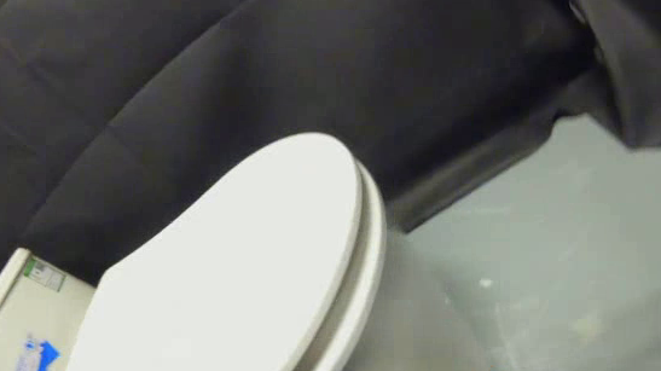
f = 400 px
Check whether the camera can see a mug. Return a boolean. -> false
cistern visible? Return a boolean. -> true
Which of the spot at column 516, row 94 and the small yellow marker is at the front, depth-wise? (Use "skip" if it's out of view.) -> skip
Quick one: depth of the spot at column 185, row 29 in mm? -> 586 millimetres
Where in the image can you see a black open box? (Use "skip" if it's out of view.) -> skip
